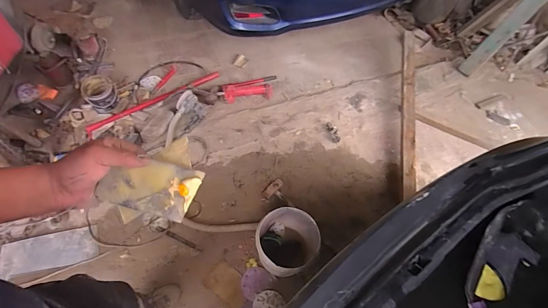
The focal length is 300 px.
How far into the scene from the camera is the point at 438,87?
213.6cm

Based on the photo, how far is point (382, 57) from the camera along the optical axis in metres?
2.247

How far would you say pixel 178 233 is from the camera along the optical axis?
144.5cm

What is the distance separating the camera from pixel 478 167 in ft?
3.299

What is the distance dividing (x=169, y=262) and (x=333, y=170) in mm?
973

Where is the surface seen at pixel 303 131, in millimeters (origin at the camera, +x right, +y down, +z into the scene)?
(172, -137, 1838)

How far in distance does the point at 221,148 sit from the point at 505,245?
130.4 cm

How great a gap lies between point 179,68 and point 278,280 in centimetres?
151.2

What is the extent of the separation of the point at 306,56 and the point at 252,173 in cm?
104.0

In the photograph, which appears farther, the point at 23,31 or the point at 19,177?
the point at 23,31

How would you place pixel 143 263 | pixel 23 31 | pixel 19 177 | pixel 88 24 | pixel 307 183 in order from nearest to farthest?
pixel 19 177, pixel 143 263, pixel 307 183, pixel 23 31, pixel 88 24

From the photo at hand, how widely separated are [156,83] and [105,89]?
0.302m

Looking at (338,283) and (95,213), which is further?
(95,213)

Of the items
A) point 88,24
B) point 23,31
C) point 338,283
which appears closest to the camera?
point 338,283

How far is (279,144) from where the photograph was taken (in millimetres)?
1776

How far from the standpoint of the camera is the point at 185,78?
2.009 meters

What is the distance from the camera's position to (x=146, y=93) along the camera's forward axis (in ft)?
6.192

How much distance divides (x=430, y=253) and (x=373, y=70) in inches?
65.99

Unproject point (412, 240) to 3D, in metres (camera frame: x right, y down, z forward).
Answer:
(0.384, 0.241, 0.859)

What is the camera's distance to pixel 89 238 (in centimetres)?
139.3

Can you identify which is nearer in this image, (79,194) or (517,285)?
(79,194)

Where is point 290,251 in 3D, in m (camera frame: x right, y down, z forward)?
(0.075, 0.457, 1.415)

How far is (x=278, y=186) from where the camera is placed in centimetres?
158.6
